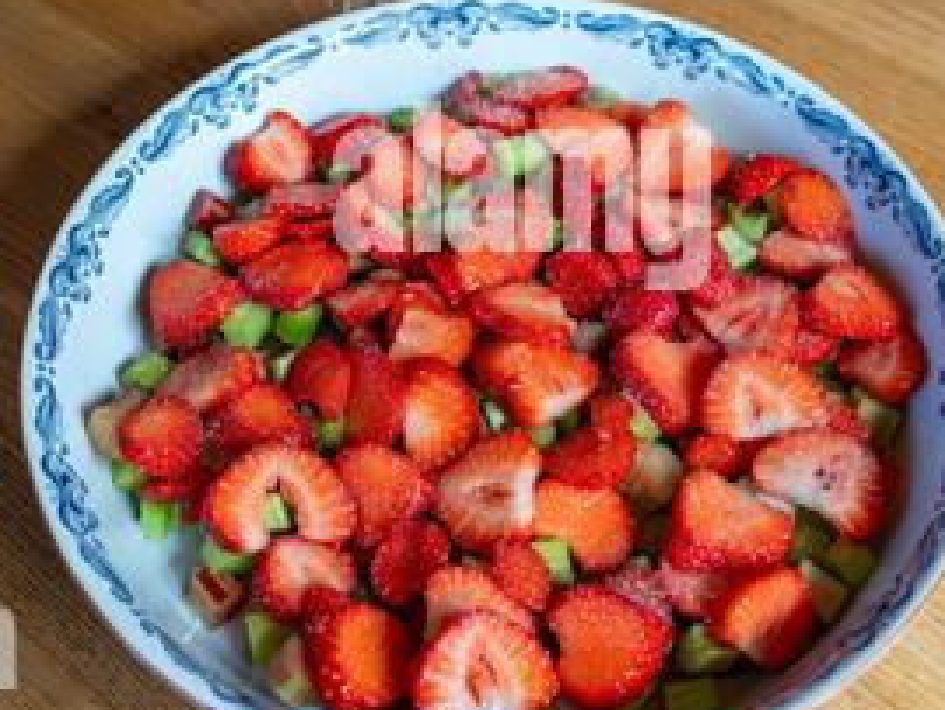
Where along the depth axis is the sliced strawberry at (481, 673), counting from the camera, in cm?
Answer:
It's roughly 62.2 cm from the lens.
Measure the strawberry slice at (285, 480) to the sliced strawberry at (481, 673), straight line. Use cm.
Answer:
Just about 8.4 cm.
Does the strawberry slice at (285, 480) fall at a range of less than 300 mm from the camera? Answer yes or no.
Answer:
No
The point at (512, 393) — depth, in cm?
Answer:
Its depth is about 69.0 cm.
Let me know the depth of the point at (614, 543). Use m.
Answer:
The camera is 0.666 m from the point at (614, 543).
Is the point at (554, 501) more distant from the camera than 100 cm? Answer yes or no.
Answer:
No
